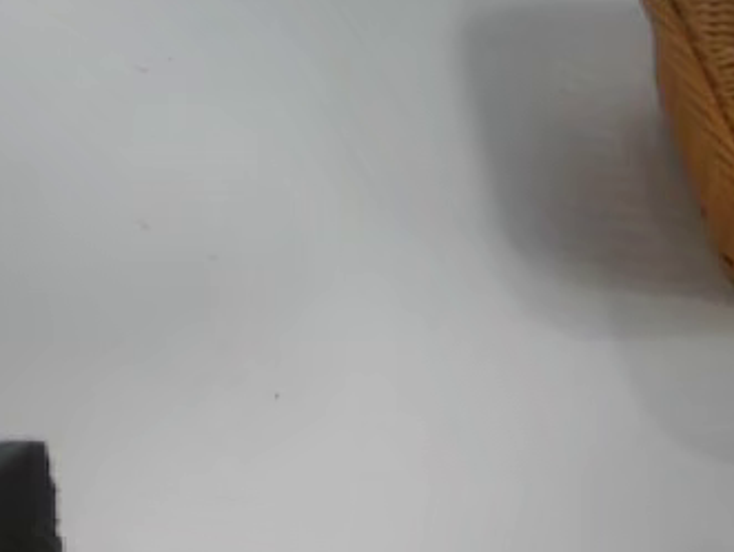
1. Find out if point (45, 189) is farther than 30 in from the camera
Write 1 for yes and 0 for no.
0
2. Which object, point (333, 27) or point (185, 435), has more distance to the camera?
Point (333, 27).
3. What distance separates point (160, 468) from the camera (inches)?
About 15.8 in.
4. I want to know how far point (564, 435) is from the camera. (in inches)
About 16.4 in.
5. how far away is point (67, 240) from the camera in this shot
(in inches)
About 18.4 in.
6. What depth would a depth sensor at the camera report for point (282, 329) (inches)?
About 17.4 in.
